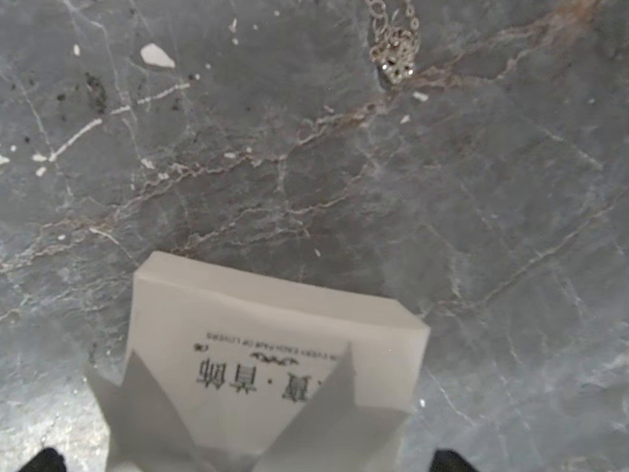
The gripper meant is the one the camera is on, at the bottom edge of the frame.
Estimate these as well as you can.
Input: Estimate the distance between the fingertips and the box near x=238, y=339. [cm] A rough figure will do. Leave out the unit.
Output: 3
